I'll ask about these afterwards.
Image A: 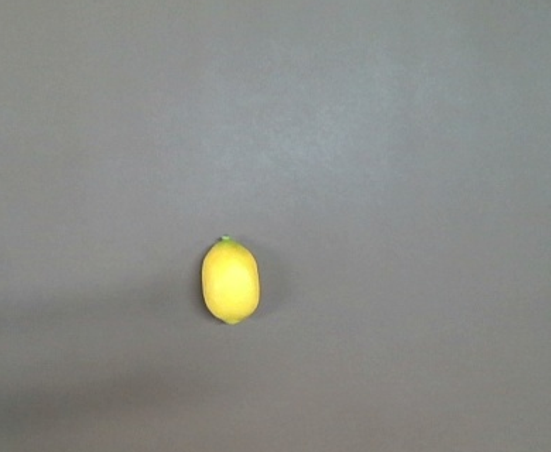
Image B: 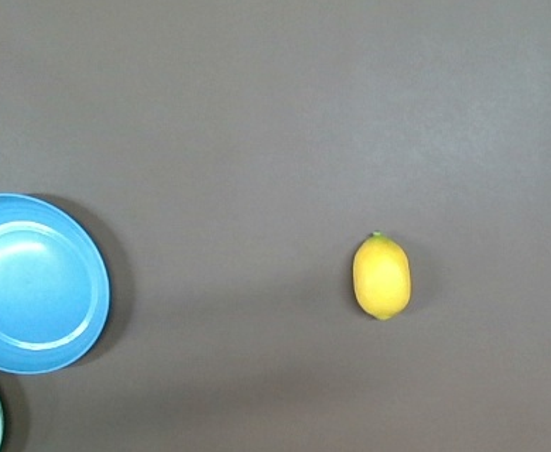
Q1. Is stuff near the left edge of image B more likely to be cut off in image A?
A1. Yes

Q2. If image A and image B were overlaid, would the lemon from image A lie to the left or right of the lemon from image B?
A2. Left

